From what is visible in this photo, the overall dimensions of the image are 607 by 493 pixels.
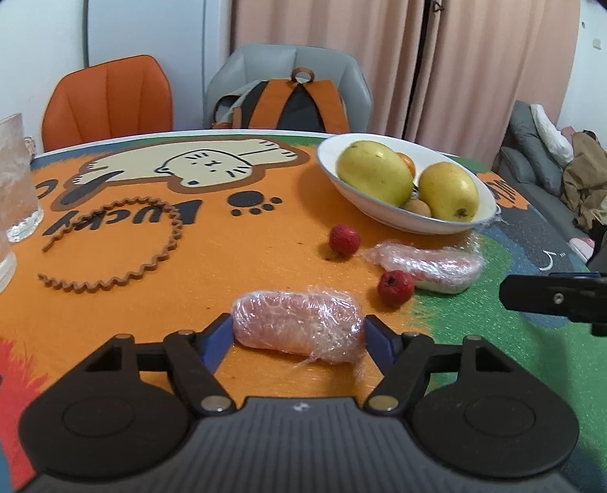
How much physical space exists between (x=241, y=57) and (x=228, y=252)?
76.3 centimetres

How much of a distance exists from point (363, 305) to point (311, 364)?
0.198 ft

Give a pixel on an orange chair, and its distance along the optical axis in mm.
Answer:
(106,103), 724 mm

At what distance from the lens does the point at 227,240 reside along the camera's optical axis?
0.228m

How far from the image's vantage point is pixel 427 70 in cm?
125.8

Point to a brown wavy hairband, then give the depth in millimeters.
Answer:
(110, 257), 196 millimeters

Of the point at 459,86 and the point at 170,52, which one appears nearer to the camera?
the point at 170,52

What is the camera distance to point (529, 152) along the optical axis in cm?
145.8

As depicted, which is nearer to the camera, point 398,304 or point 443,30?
point 398,304

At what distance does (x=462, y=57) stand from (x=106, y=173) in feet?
5.880

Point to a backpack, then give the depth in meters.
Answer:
(299, 103), 0.671 meters

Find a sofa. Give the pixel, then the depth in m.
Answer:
[533, 149], 1.424 m

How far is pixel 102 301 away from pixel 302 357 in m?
0.144

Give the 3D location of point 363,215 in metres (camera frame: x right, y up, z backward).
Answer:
(0.059, 0.031, -0.277)

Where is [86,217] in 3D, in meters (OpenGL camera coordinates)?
(-0.221, 0.031, -0.229)

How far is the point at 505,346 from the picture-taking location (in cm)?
16.7

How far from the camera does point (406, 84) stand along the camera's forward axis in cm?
131.6

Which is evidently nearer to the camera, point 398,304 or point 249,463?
point 249,463

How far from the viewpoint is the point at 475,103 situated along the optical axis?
140.3cm

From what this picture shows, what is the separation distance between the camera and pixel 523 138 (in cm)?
147.7

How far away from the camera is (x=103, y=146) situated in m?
0.392
